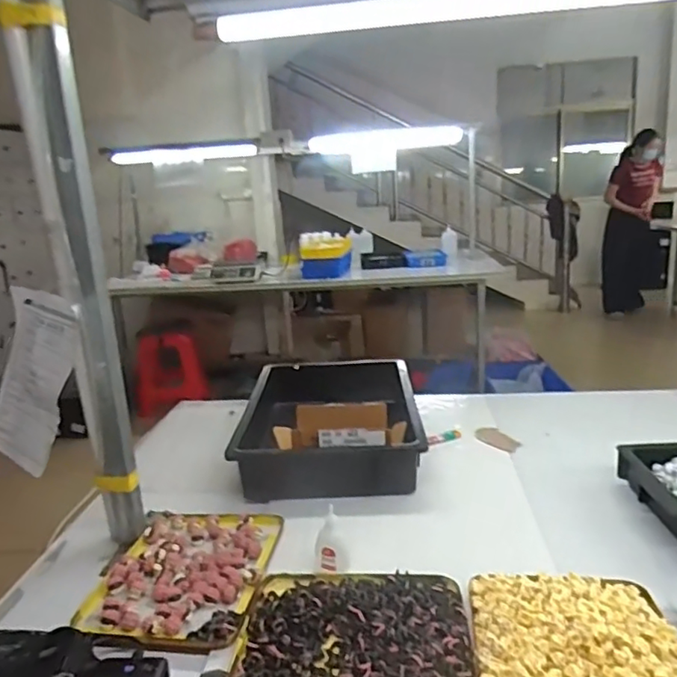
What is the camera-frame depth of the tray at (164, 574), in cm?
75.1
